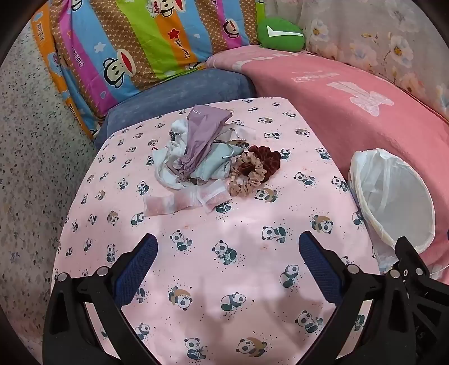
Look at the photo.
**Question:** Which one is deeper in the image, the pink panda cloth at [228, 288] or the green cushion at [268, 38]?
**Answer:** The green cushion.

**Question:** Do you know how wide the beige scrunchie is?
**Answer:** Around 7 cm.

**Question:** Q: distance between the green cushion at [268, 38] and the beige scrunchie at [244, 189]?
**Answer:** Around 122 cm.

